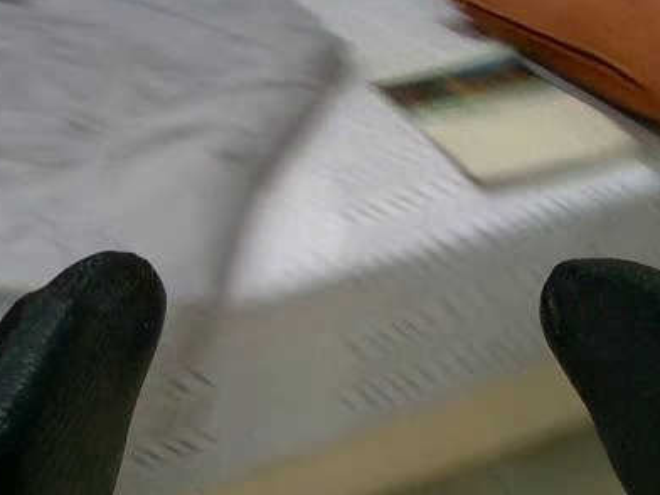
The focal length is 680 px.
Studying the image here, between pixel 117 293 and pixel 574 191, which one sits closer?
pixel 117 293

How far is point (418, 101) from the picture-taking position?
0.819 m

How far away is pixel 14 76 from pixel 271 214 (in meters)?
0.497

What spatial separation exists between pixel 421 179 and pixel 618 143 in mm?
220

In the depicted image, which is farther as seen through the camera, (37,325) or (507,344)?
(507,344)

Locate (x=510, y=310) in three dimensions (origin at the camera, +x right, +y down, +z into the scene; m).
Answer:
(0.179, 0.063, 0.688)

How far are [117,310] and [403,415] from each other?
64.5 centimetres

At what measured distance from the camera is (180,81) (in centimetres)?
85.7

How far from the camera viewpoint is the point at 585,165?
702 millimetres

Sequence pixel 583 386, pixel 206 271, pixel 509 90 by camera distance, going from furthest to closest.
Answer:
pixel 509 90 > pixel 206 271 > pixel 583 386

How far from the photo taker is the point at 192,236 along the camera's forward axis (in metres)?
0.548

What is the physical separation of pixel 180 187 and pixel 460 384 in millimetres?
349

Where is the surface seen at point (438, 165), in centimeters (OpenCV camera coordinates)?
(11.0, -8.3, 70.3)

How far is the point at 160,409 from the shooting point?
0.533 metres

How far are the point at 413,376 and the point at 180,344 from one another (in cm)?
25.5

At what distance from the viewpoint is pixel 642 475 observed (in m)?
0.082

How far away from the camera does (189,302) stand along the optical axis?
1.711ft

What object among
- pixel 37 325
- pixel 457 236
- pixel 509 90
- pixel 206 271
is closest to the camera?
pixel 37 325

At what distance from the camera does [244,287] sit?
57.3cm

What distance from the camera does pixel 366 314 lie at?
2.041ft

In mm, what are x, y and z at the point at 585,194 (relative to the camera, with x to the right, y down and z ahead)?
(249, -52, 676)

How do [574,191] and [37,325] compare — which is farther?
[574,191]

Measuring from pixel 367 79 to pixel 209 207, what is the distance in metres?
0.390
